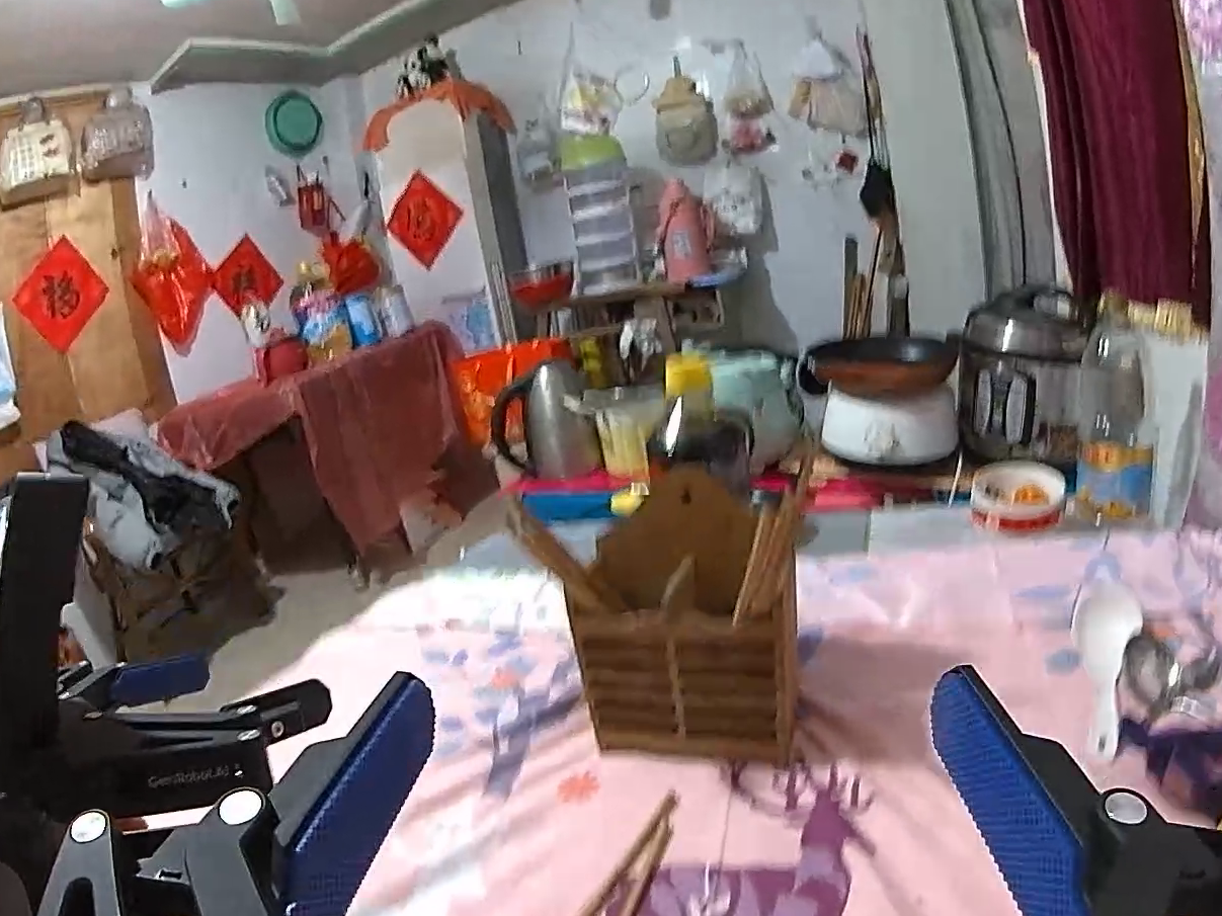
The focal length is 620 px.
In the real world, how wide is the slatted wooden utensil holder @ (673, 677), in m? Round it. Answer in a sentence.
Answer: Side to side, the width of the slatted wooden utensil holder @ (673, 677) is about 0.15m.
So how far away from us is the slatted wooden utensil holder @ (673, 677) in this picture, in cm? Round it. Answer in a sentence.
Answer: The slatted wooden utensil holder @ (673, 677) has a depth from the camera of 40cm.
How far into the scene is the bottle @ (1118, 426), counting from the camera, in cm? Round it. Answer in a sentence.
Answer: The bottle @ (1118, 426) is at a depth of 61cm.
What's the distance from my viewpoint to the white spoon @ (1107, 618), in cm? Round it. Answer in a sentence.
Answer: The range from the camera to the white spoon @ (1107, 618) is 44cm.
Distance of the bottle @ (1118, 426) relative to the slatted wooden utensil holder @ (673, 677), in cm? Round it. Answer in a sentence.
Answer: Measured point to point, the slatted wooden utensil holder @ (673, 677) and the bottle @ (1118, 426) are 60cm apart.
